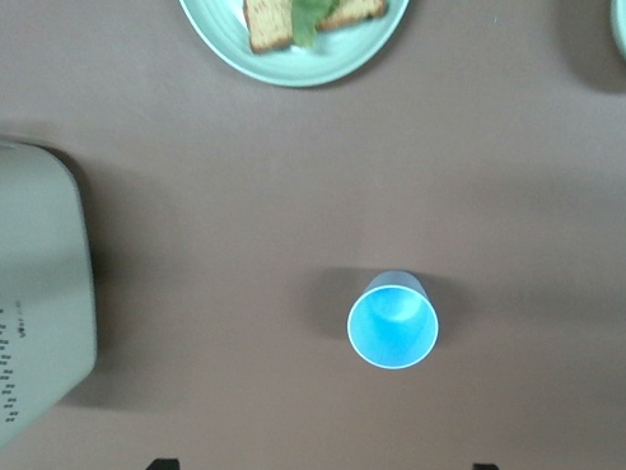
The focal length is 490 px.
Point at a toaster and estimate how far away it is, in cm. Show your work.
Position in the image: (20, 320)
Endpoints: (21, 144), (21, 431)
Apparent size = 431 - 144 = 287 px
True size: about 24.9 cm
Depth = focal length * true size / apparent size = 490 * 24.9 / 287 = 42.5 cm
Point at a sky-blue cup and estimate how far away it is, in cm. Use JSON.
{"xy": [392, 320], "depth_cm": 50.5}
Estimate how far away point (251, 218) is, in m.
0.482
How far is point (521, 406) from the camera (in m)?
0.535
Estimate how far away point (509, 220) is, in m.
0.467
